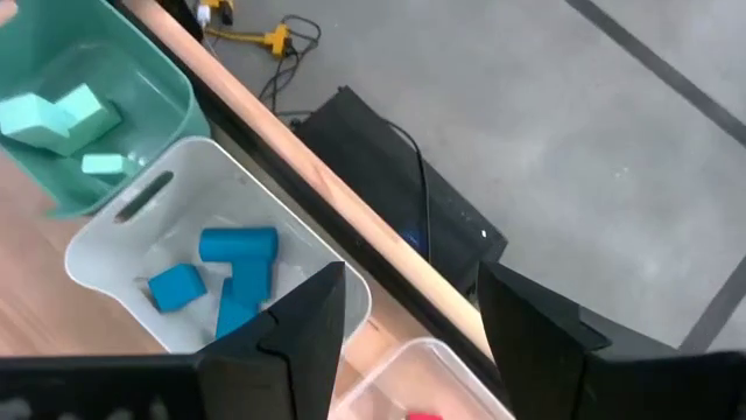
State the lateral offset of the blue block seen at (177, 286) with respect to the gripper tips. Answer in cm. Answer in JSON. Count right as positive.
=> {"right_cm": -17.9}
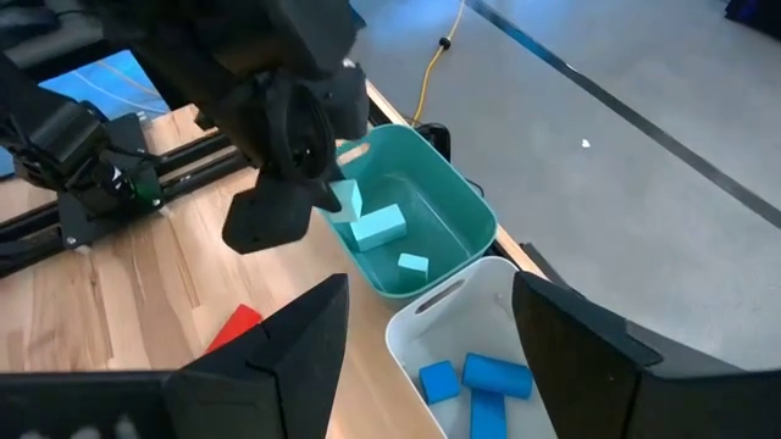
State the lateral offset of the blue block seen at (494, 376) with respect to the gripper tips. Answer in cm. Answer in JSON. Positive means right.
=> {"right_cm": 7.7}
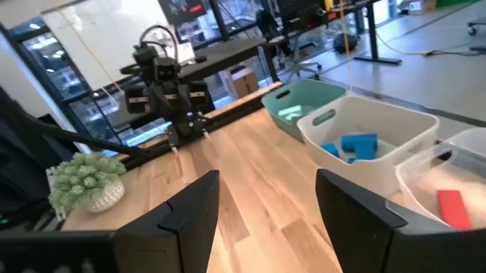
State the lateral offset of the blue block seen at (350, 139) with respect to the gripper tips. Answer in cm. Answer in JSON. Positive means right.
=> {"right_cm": 17.8}
